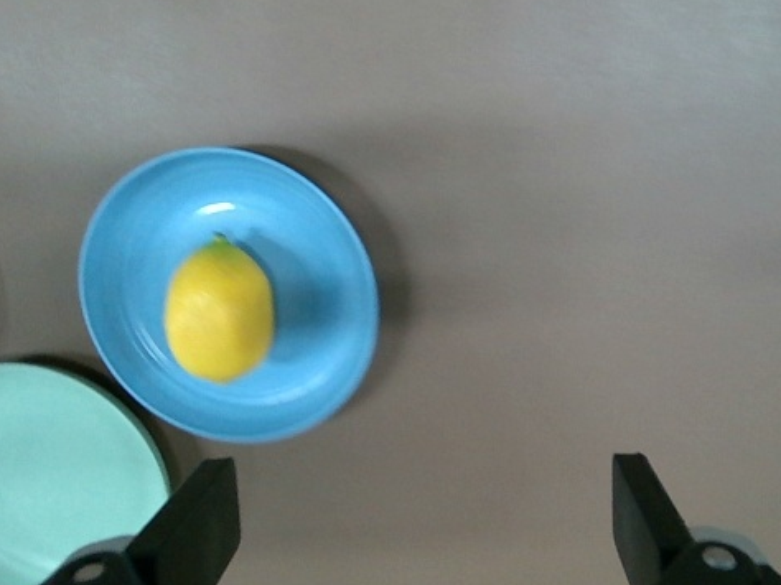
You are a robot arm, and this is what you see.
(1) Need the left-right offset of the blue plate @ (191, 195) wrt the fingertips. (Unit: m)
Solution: left: 0.165
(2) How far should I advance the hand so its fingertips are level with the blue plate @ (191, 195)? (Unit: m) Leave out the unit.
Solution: 0.255
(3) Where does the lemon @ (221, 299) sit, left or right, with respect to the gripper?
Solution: left
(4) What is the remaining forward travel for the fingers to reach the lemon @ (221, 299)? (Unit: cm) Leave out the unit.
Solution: 21.3
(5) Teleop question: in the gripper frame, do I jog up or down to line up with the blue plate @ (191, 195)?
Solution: up
